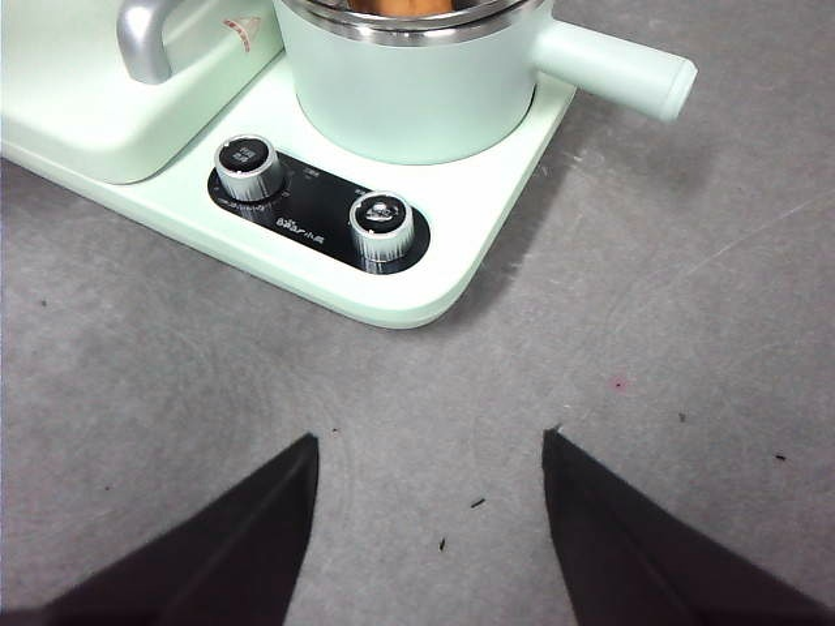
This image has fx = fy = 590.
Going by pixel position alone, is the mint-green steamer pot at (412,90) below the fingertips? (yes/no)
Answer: no
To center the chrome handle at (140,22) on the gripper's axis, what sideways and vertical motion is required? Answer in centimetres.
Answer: 15.2 cm to the left / 10.1 cm up
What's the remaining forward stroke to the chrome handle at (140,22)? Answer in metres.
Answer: 0.241 m
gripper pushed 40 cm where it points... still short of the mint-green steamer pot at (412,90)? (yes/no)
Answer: no
